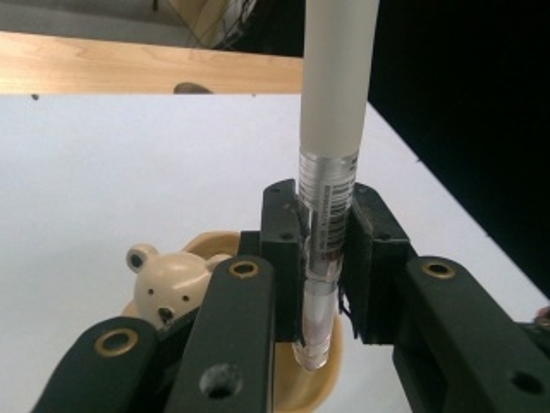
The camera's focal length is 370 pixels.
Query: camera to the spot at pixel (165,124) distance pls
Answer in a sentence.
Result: In camera coordinates, the spot at pixel (165,124) has a depth of 0.301 metres.
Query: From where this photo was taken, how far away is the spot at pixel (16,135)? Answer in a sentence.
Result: The spot at pixel (16,135) has a depth from the camera of 0.233 metres.
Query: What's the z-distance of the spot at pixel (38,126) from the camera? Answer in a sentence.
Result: Judging by eye, the spot at pixel (38,126) is 0.245 metres from the camera.
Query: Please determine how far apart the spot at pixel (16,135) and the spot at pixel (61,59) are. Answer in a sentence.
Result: The spot at pixel (16,135) and the spot at pixel (61,59) sit about 0.123 metres from each other.
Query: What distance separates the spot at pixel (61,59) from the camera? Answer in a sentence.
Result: The estimated depth of the spot at pixel (61,59) from the camera is 0.322 metres.
